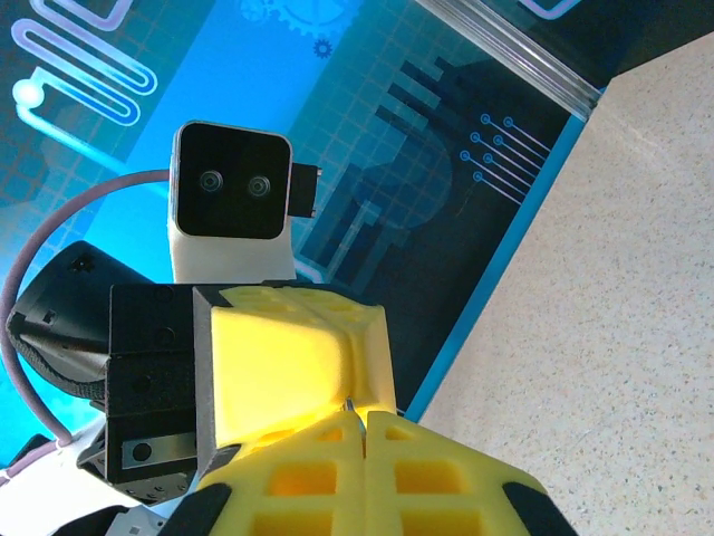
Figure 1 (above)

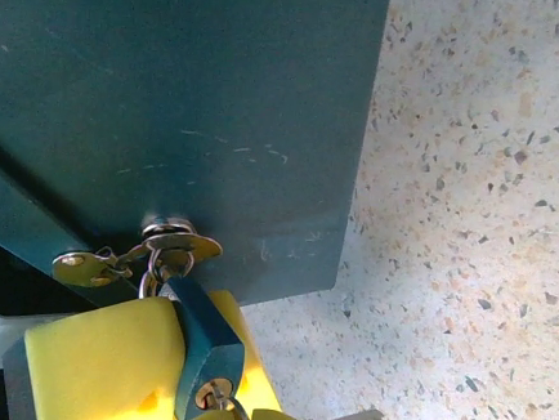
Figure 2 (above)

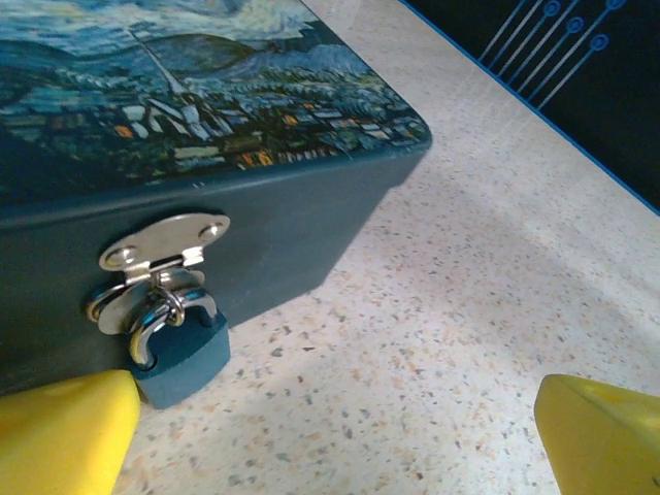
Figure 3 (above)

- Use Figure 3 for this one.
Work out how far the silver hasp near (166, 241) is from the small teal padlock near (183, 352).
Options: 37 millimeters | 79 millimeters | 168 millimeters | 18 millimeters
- 37 millimeters
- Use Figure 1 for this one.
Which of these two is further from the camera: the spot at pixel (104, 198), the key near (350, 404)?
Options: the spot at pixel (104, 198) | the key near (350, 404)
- the spot at pixel (104, 198)
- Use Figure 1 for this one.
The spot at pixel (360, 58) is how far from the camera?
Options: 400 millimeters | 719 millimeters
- 719 millimeters
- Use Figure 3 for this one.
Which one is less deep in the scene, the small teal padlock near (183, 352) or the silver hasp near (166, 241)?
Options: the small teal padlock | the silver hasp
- the silver hasp
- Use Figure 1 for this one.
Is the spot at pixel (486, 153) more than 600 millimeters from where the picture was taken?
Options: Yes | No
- Yes
